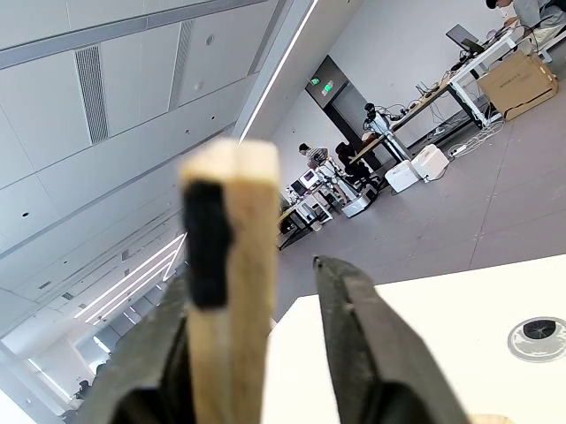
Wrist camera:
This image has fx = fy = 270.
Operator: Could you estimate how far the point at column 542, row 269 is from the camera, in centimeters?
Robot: approximately 33.4 cm
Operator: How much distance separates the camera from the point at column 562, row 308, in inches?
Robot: approximately 11.2 in
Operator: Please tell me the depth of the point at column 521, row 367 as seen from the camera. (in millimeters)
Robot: approximately 271 mm
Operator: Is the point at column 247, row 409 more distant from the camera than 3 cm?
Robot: yes
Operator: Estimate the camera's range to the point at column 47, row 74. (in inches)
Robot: approximately 69.2 in
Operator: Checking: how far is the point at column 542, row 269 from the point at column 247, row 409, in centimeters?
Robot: approximately 43.5 cm
